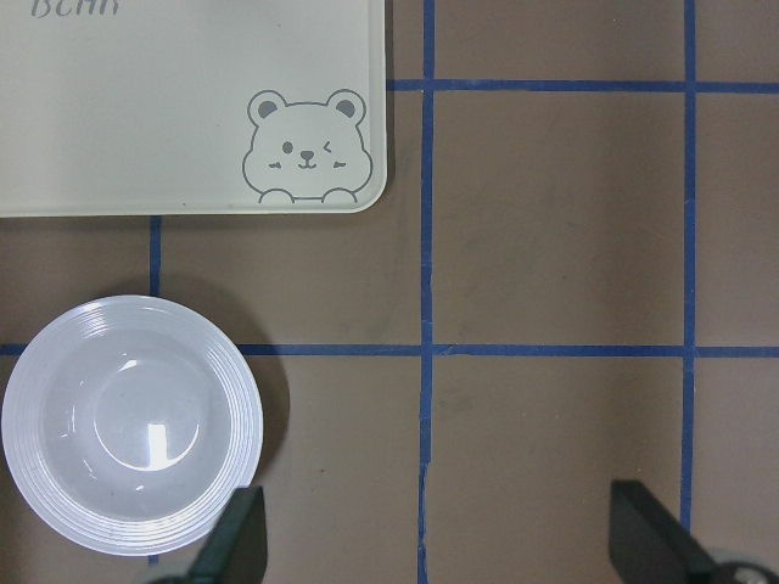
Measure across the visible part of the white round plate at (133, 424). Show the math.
Actual size ~ 22.2 cm
Opposite edges: (49, 524), (212, 323)
Size in the image = sqrt((212 - 49)**2 + (524 - 323)**2) = 259 px
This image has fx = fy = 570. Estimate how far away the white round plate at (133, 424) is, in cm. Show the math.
Distance = focal length * actual size / size in the image = 570 * 22.2 / 259 = 48.9 cm
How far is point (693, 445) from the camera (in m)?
0.512
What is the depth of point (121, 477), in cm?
50.0
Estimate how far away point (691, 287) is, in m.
0.511
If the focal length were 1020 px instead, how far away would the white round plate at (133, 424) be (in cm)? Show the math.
Distance = focal length * actual size / size in the image = 1020 * 22.2 / 259 = 87.4 cm
